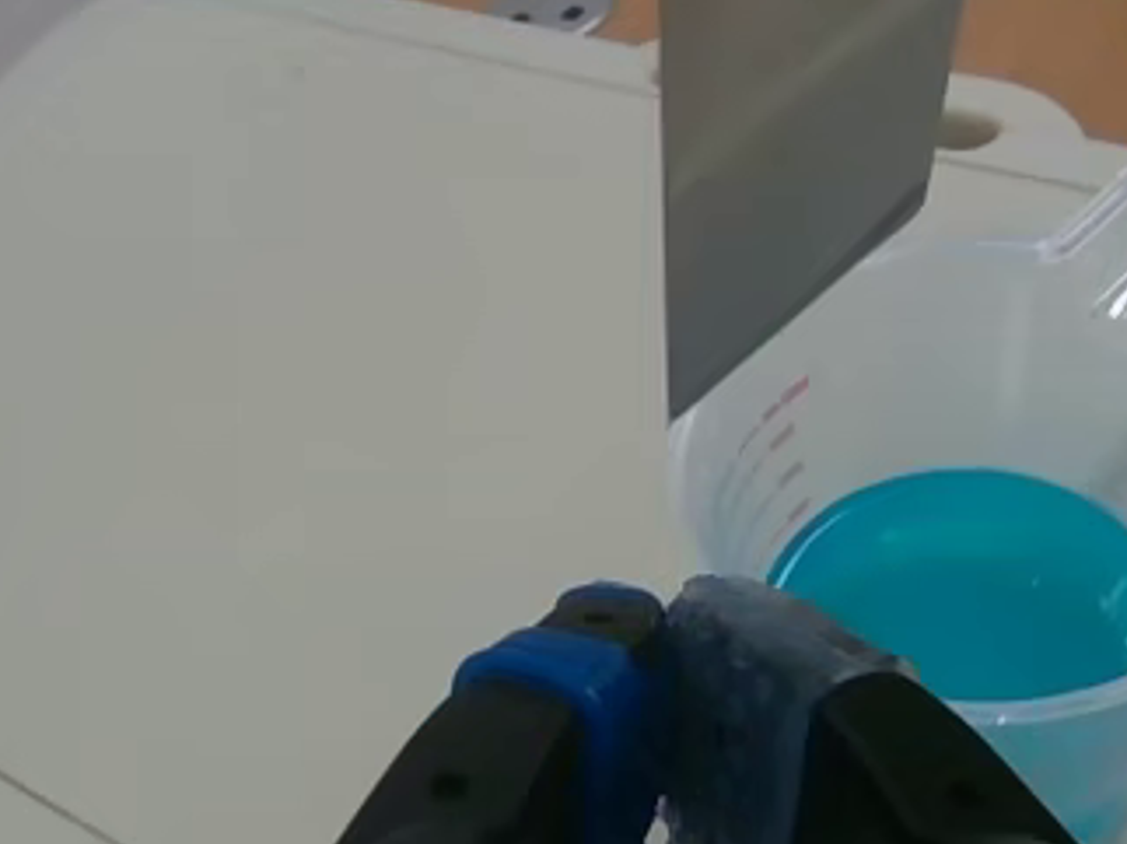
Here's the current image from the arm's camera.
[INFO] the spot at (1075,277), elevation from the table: 0.076m
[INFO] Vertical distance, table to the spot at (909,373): 0.056m
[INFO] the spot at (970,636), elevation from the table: 0.017m
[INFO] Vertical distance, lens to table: 0.263m
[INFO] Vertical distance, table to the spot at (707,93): 0.174m
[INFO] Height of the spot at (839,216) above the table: 0.146m
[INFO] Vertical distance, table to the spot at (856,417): 0.049m
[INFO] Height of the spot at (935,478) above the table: 0.027m
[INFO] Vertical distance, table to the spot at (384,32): 0.000m
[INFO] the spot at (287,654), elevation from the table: 0.000m
